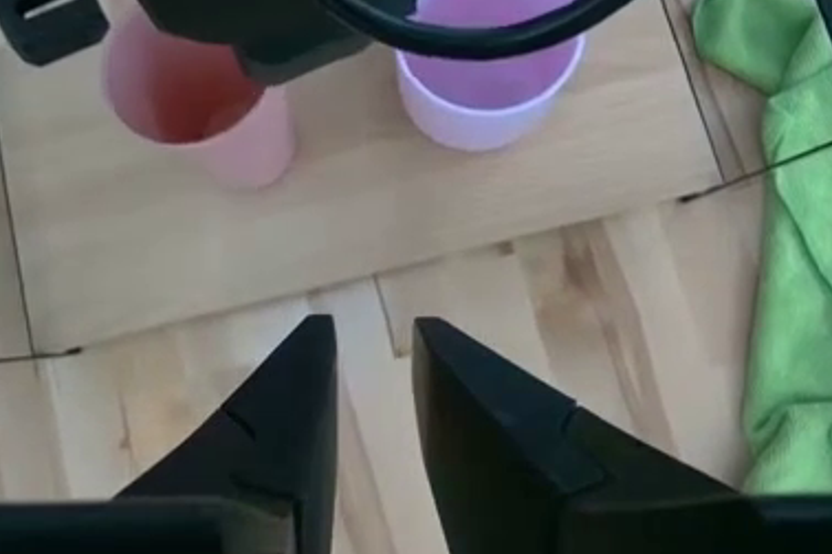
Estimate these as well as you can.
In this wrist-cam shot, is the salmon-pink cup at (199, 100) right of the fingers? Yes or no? No
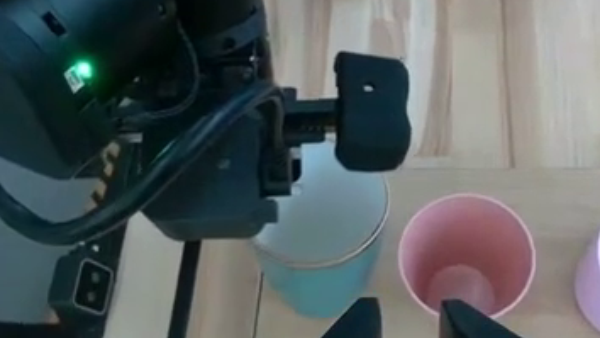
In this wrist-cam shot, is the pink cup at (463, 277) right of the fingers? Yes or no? Yes
